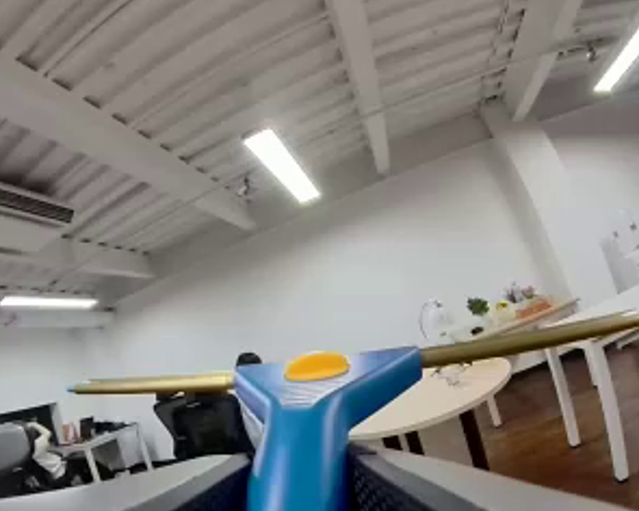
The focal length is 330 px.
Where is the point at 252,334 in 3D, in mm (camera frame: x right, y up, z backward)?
(-840, -991, -3957)

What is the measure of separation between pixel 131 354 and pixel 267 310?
2356mm

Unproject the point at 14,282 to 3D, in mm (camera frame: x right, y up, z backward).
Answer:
(-3944, -290, -3251)

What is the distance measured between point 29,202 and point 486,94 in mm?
4594

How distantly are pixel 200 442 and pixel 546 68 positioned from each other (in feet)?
13.915

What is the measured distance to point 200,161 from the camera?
2886 millimetres

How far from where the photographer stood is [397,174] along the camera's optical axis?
3.792m

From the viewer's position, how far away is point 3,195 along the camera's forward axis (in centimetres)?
175.7

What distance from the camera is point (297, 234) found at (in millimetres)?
3996

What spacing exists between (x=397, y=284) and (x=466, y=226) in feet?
3.413

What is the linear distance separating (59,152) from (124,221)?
53.31 inches

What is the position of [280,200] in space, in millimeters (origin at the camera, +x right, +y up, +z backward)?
(-484, 695, -4049)

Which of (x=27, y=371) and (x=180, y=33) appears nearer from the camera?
(x=180, y=33)

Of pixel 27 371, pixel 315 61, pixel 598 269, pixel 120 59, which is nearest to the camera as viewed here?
pixel 120 59

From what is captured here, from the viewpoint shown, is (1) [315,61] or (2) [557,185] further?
(2) [557,185]

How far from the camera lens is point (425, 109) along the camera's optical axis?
3.372 m

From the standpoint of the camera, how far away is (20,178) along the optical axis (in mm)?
2008

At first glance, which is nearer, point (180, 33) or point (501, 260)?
point (180, 33)

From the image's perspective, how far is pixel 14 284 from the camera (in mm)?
3297

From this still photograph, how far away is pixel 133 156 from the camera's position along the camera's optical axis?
83.18 inches

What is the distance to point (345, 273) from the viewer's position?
380.4 centimetres

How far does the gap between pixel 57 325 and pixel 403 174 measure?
16.600 feet

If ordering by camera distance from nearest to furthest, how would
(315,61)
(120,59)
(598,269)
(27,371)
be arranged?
(120,59)
(315,61)
(598,269)
(27,371)
